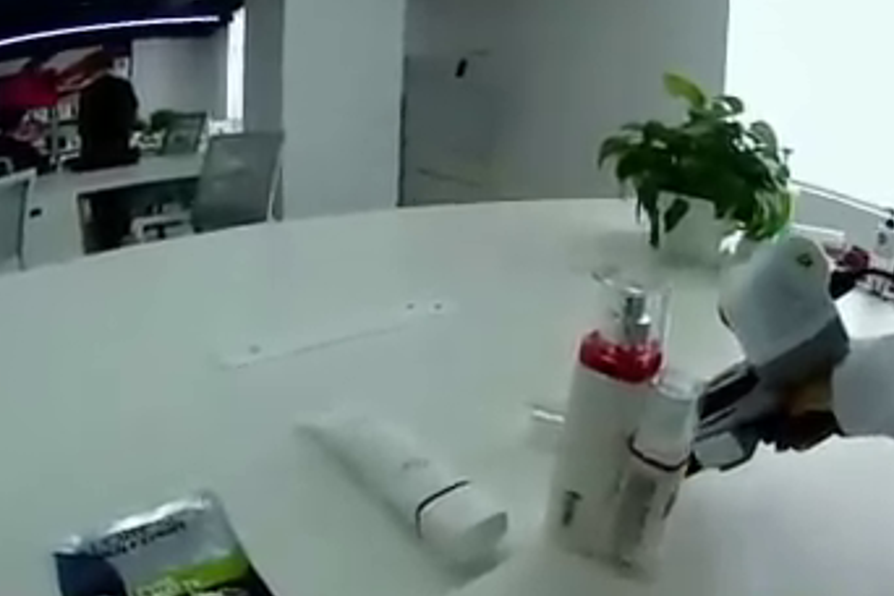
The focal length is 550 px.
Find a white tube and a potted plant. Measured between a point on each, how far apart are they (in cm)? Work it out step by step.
White tube: pixel (432, 497), depth ≈ 31.3 cm
Potted plant: pixel (707, 176), depth ≈ 84.4 cm
Offset across the image ≈ 64.4 cm
Depth offset = 84.4 - 31.3 = 53.1 cm
Total distance = √(offset across the image² + depth offset²) = √(64.4² + 53.1²) = 83.5 cm
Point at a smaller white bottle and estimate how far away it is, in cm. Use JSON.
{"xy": [660, 445], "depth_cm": 25.5}
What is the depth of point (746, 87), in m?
1.940
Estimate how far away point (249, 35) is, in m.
2.677
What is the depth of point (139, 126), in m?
3.559
